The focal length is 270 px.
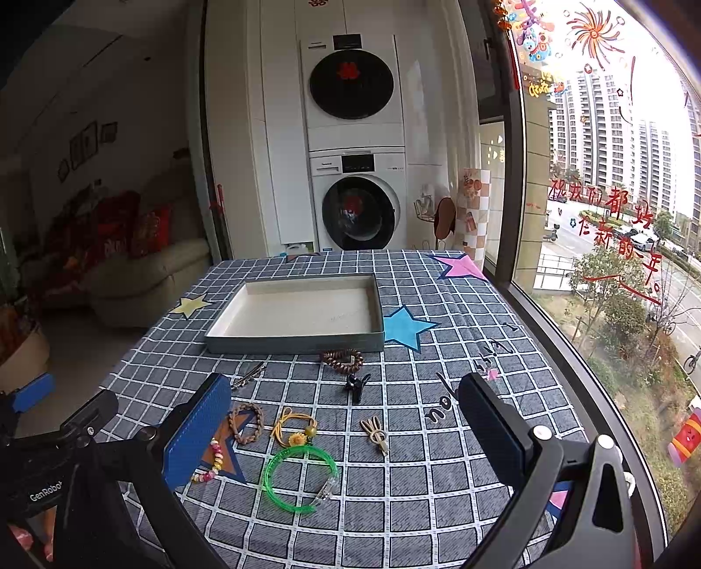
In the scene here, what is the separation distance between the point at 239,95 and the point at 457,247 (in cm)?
142.3

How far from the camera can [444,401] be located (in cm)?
30.2

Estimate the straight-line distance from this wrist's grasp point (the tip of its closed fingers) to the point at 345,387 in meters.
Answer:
0.225

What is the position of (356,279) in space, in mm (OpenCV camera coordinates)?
(29, -42, 566)

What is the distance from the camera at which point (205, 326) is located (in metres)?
0.490

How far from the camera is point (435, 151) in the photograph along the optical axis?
146.8 cm

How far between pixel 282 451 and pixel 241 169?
4.639 ft

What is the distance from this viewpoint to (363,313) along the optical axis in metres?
0.486

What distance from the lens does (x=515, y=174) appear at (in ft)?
3.380

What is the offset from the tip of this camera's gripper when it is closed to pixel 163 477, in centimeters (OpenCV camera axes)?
(-4.8, 1.0, -8.2)

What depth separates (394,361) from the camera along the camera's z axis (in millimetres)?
374

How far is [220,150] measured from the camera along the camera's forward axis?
3.965ft

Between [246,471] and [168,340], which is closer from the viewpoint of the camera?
[246,471]

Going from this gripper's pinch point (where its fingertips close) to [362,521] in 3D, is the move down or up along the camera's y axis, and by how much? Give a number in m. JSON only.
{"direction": "down", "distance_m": 0.169}

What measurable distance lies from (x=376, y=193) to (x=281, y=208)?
0.656m

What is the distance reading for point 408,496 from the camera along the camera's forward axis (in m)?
0.204

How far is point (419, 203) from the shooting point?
1556 millimetres

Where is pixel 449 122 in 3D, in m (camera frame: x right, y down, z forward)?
(0.637, -1.060, 1.273)

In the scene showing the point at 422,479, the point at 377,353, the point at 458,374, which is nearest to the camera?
the point at 422,479

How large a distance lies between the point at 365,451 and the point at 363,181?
1.430 meters

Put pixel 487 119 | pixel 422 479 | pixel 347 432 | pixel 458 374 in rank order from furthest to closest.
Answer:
pixel 487 119
pixel 458 374
pixel 347 432
pixel 422 479

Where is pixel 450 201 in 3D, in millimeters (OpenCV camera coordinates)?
(585, -531, 1321)

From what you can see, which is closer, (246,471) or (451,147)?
(246,471)

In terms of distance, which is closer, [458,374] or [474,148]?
[458,374]

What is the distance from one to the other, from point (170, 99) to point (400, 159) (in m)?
2.186

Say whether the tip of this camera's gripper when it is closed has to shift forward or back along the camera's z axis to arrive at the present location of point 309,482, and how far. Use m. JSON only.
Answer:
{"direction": "forward", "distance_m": 0.096}

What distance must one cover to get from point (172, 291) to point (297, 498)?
132.0 cm
